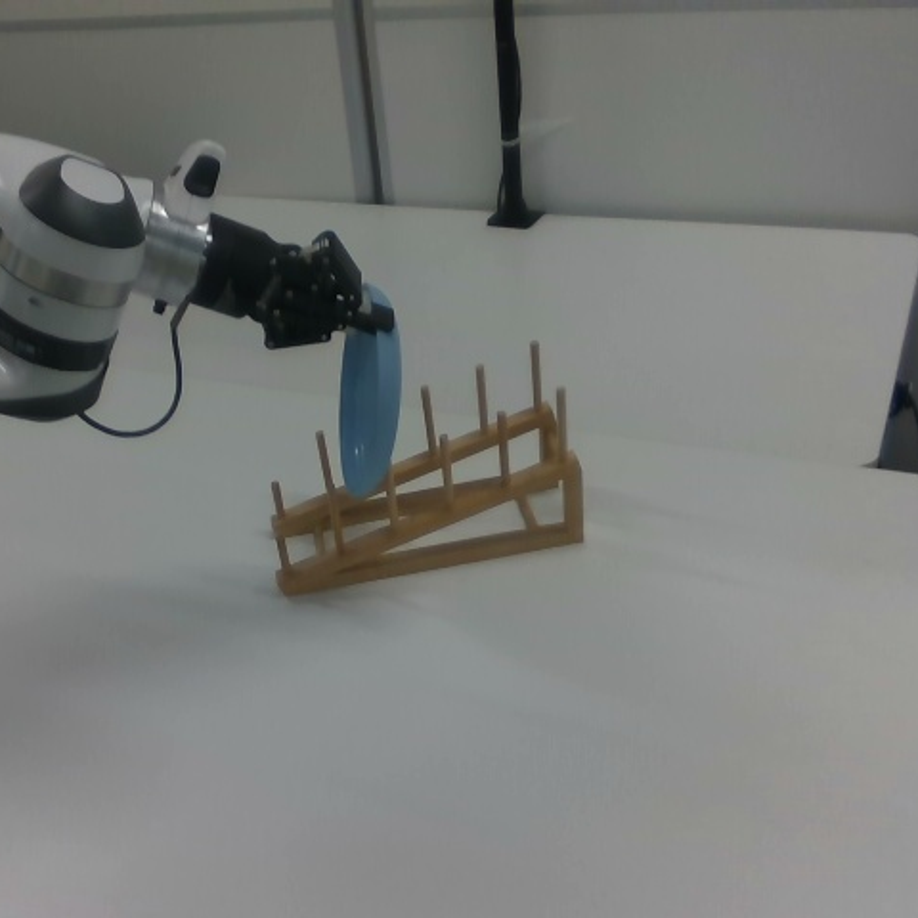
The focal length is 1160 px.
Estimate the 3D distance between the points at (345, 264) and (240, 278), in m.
0.088
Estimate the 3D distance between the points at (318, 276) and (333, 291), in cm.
2.2
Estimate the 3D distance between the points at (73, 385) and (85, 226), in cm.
12.0
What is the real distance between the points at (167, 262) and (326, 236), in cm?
13.1
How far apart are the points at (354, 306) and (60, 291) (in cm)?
27.2
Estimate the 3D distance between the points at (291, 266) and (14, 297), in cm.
23.4
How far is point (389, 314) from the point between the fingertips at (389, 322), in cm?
1.8
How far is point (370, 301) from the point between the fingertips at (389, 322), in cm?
3.0
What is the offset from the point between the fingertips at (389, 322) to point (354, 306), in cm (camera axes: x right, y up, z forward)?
-3.0, 0.9, -3.3
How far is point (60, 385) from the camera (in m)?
0.831
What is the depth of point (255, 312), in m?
0.979
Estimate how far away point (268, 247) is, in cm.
93.0
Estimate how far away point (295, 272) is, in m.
0.941
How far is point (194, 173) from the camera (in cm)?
89.5
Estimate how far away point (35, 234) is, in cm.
77.9
